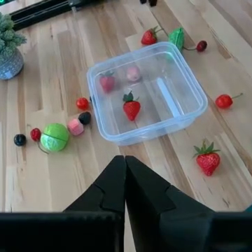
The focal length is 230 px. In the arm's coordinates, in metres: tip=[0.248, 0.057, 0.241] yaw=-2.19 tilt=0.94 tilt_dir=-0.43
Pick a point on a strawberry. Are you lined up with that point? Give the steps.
Strawberry: pixel (130, 109)
Where the gripper would land if it went straight down: (160, 235)
Offset right in the image: about -0.027 m
Offset up in the image: about 0.207 m
Image right, in the arm's axes = (cos(yaw), sin(yaw)) = (cos(-2.19), sin(-2.19)) = (-0.580, -0.814)
Image up, in the arm's axes = (-sin(yaw), cos(yaw)) = (0.814, -0.580)
Move = offset right * image right + offset up * image up = -0.027 * (-0.580, -0.814) + 0.207 * (0.814, -0.580) = (0.184, -0.098) m
Target = tip + move = (0.248, 0.057) + (0.184, -0.098) = (0.432, -0.041) m
Distance to move = sqrt(0.184^2 + (-0.098)^2) = 0.208 m
Lined up (within 0.02 m)? 0.208 >= 0.02, so no
